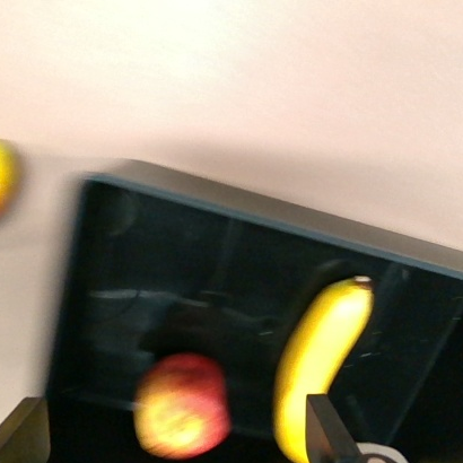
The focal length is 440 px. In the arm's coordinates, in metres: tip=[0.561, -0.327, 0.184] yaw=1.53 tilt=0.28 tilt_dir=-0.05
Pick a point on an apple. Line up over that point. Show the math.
Apple: pixel (182, 420)
Going straight down, the gripper lands at: (192, 233)
Offset right in the image ≈ -0.011 m
Offset up in the image ≈ -0.129 m
Image right, in the arm's axes = (cos(yaw), sin(yaw)) = (cos(1.53), sin(1.53)) = (0.041, 0.999)
Image up, in the arm's axes = (-sin(yaw), cos(yaw)) = (-0.999, 0.041)
Move = offset right × image right + offset up × image up = -0.011 × (0.041, 0.999) + (-0.129) × (-0.999, 0.041) = (0.128, -0.016) m
Target = tip + move = (0.561, -0.327) + (0.128, -0.016) = (0.689, -0.343) m
Distance to move = √(0.128² + (-0.016)²) = 0.129 m
Already lined up (within 0.02 m)? 0.129 ≥ 0.02, so no
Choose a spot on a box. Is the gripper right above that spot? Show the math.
Box: pixel (186, 263)
Going straight down, the gripper lands at: (192, 233)
Offset right in the image ≈ -0.006 m
Offset up in the image ≈ -0.025 m
Image right, in the arm's axes = (cos(yaw), sin(yaw)) = (cos(1.53), sin(1.53)) = (0.041, 0.999)
Image up, in the arm's axes = (-sin(yaw), cos(yaw)) = (-0.999, 0.041)
Move = offset right × image right + offset up × image up = -0.006 × (0.041, 0.999) + (-0.025) × (-0.999, 0.041) = (0.025, -0.007) m
Target = tip + move = (0.561, -0.327) + (0.025, -0.007) = (0.586, -0.334) m
Distance to move = √(0.025² + (-0.007)²) = 0.026 m
Lined up (within 0.02 m)? 0.026 ≥ 0.02, so no
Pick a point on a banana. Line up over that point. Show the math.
Banana: pixel (332, 324)
Going straight down, the gripper lands at: (192, 233)
Offset right in the image ≈ 0.104 m
Offset up in the image ≈ -0.063 m
Image right, in the arm's axes = (cos(yaw), sin(yaw)) = (cos(1.53), sin(1.53)) = (0.041, 0.999)
Image up, in the arm's axes = (-sin(yaw), cos(yaw)) = (-0.999, 0.041)
Move = offset right × image right + offset up × image up = 0.104 × (0.041, 0.999) + (-0.063) × (-0.999, 0.041) = (0.067, 0.101) m
Target = tip + move = (0.561, -0.327) + (0.067, 0.101) = (0.628, -0.226) m
Distance to move = √(0.067² + 0.101²) = 0.121 m
Already lined up (within 0.02 m)? 0.121 ≥ 0.02, so no
